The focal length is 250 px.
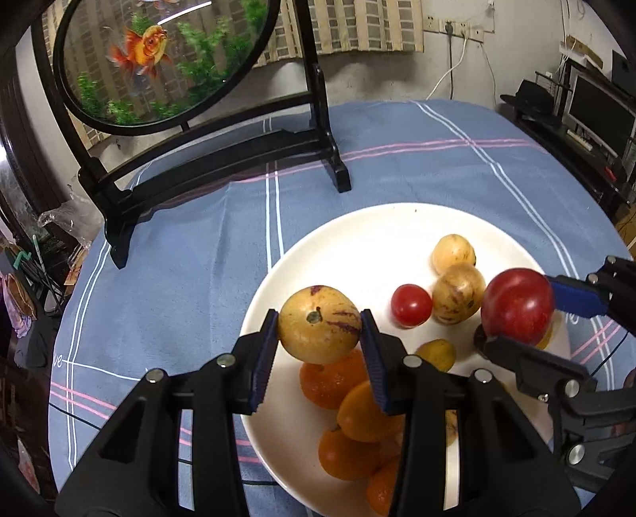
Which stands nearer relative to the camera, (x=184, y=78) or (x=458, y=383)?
(x=458, y=383)

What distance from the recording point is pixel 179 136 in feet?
0.814

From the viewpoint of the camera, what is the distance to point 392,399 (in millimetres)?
64

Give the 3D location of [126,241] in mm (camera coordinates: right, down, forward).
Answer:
(-293, -16, 290)

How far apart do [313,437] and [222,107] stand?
1.005 m

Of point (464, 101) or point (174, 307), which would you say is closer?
point (174, 307)

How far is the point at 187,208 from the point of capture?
31.2 cm

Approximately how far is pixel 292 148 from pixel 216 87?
5.24 inches

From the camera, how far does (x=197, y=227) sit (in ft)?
0.918

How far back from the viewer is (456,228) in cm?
19.5

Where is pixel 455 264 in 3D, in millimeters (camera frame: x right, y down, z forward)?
(99, 9, 156)

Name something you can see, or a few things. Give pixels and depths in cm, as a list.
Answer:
- small red tomato-like fruit [412,305]: 15.5 cm
- blue checked tablecloth [398,167]: 29.2 cm

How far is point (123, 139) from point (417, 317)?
3.996 ft

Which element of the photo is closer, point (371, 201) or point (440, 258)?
point (440, 258)

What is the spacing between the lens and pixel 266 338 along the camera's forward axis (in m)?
0.095

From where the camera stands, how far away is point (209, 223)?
281mm

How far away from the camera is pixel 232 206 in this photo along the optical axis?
0.971ft

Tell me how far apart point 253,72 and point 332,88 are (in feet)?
1.010
